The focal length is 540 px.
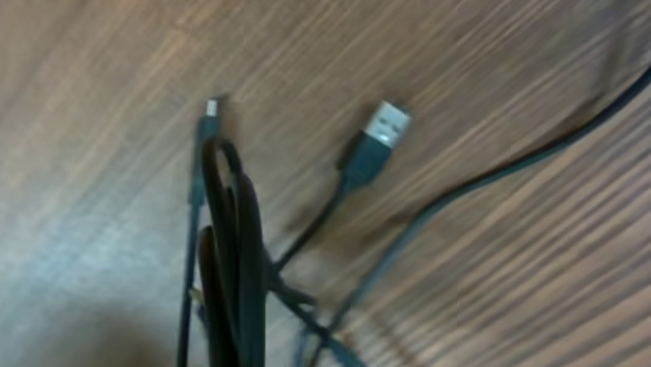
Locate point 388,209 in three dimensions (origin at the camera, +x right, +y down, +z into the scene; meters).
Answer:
(0.022, 0.010, 0.203)

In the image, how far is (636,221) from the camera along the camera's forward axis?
7.50 inches

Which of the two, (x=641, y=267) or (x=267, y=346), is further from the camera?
(x=267, y=346)

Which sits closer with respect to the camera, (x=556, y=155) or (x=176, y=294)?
(x=556, y=155)

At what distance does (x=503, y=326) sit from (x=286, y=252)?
82mm

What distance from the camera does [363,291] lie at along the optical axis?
0.21 metres

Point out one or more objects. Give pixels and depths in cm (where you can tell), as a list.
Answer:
- silvery USB plug (378, 124): 19.9 cm
- cables (229, 239)

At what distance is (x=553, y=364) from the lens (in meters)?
0.20

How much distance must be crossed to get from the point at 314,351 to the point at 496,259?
0.08 meters

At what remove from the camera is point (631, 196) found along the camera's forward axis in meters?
0.19

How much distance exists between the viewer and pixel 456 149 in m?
0.20

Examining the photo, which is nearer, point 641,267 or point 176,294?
point 641,267

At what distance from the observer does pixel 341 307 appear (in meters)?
0.21

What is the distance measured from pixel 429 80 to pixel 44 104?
0.16 m

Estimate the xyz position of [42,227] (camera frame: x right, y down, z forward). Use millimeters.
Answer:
(-130, 20, 231)

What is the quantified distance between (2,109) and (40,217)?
5.2cm

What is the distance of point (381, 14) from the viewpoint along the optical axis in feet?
0.64

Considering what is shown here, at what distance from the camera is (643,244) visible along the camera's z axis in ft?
0.63
